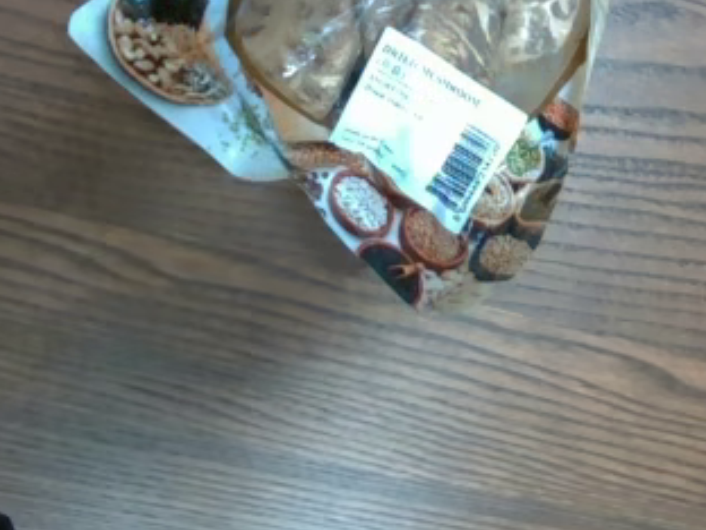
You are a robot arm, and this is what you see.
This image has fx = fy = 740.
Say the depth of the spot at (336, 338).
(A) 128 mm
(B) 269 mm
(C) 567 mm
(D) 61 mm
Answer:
B
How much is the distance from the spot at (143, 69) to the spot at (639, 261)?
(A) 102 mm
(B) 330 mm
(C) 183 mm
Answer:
C
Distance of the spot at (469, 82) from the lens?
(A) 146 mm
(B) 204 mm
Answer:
B
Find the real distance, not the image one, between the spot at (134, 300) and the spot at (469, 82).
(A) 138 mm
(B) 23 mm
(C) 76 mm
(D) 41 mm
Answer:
A
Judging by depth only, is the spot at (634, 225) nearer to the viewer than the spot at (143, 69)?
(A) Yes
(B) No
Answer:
B
